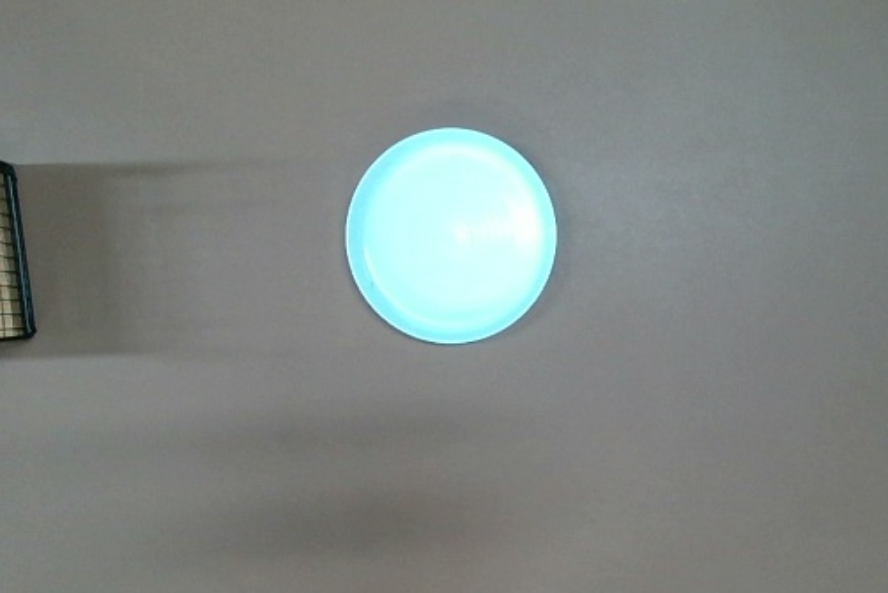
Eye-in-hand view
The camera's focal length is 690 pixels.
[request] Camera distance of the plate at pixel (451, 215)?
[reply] 61.1 centimetres or so.
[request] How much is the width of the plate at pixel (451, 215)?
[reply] That'd be about 18.5 centimetres.
